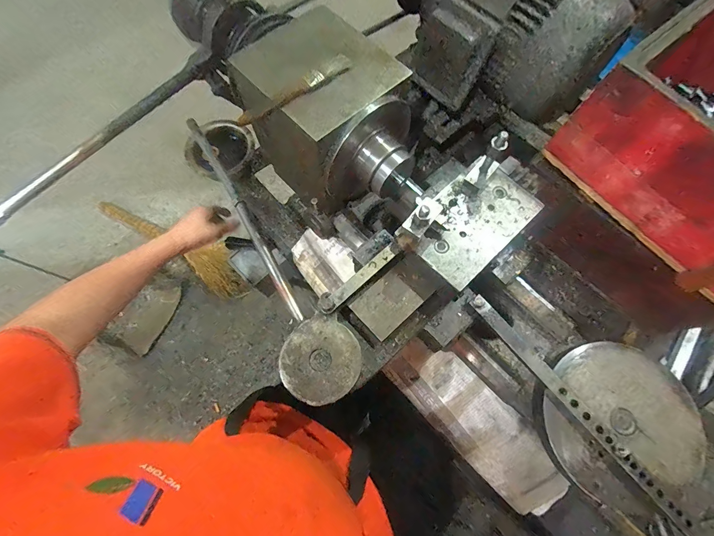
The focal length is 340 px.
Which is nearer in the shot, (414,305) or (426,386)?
(414,305)

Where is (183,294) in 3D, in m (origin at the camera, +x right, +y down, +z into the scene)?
(-0.695, 0.105, 1.350)

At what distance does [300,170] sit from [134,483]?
19.37 inches

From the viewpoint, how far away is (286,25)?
1.427ft

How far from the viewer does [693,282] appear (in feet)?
1.45

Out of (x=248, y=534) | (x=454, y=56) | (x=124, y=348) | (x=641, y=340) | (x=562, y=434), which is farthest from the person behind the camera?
(x=124, y=348)

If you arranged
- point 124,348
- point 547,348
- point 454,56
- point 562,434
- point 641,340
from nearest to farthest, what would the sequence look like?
1. point 562,434
2. point 547,348
3. point 454,56
4. point 641,340
5. point 124,348

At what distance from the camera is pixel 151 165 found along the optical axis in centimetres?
145.0

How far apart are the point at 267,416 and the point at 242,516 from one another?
0.998ft

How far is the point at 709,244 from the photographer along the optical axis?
413 mm

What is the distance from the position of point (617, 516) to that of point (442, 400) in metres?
0.29

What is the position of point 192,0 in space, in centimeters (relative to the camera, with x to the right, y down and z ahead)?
(-25.6, -41.5, 52.2)

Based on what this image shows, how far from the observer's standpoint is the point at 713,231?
40.2 cm

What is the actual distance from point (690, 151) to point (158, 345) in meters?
1.52

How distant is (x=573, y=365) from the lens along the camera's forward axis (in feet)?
1.43

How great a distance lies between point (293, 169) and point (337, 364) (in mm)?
352

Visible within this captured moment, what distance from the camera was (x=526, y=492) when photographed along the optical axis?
1.621 ft

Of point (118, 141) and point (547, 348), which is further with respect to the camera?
point (118, 141)

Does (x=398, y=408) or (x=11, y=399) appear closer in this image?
(x=11, y=399)

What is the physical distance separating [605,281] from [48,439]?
745 mm

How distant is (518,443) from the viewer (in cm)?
49.8

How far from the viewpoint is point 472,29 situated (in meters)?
0.49

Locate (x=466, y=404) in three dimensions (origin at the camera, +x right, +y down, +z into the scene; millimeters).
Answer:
(172, 214, 529)
